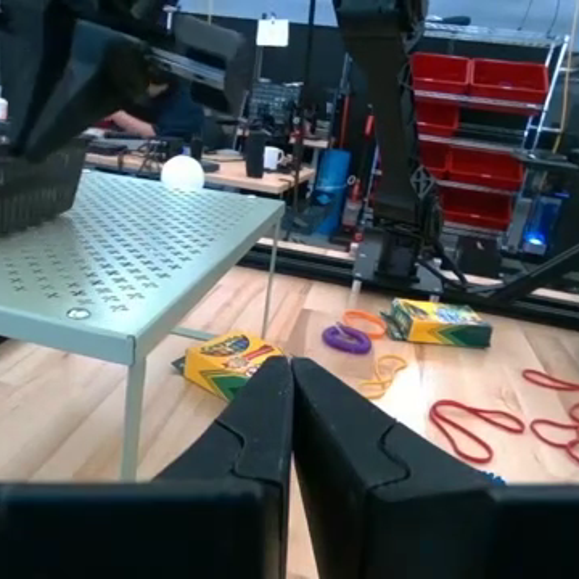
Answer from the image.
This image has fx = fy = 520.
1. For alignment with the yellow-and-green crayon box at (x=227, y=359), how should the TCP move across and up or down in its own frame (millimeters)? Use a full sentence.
The gripper should go 25 millimeters to the left and 149 millimeters down.
